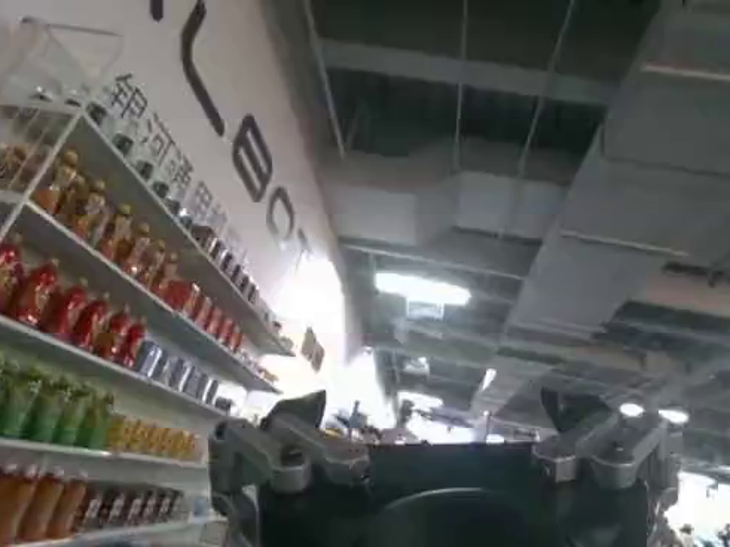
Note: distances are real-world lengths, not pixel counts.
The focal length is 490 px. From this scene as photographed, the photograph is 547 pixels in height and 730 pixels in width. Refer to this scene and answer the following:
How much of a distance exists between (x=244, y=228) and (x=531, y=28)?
8.274 feet

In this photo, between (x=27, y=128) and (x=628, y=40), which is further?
(x=628, y=40)

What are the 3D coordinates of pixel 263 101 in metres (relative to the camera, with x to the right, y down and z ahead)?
(-0.718, -1.239, 3.673)

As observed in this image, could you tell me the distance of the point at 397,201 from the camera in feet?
16.13

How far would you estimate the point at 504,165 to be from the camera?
441.1 centimetres

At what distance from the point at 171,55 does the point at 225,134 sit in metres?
0.72

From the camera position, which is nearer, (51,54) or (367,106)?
(51,54)

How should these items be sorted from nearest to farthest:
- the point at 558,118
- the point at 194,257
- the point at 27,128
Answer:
the point at 27,128
the point at 194,257
the point at 558,118

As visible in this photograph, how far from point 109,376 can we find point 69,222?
2.541ft

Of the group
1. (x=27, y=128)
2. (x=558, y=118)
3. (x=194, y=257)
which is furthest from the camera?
(x=558, y=118)

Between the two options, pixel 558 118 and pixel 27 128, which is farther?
pixel 558 118

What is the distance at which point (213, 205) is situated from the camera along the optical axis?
334.6 cm

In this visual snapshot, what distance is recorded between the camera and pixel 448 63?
136.82 inches

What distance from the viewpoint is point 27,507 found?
6.169ft

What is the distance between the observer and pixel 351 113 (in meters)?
4.86

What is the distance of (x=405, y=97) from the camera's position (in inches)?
177.32

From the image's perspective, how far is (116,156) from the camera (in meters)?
1.81

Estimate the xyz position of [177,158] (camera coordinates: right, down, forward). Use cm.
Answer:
(-102.7, -63.6, 285.3)

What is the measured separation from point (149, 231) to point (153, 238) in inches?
5.23

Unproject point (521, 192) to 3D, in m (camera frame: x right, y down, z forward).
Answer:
(1.456, -0.750, 4.463)

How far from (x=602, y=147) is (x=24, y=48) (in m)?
3.00

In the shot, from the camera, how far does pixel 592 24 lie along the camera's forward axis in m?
3.17

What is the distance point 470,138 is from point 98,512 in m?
3.98
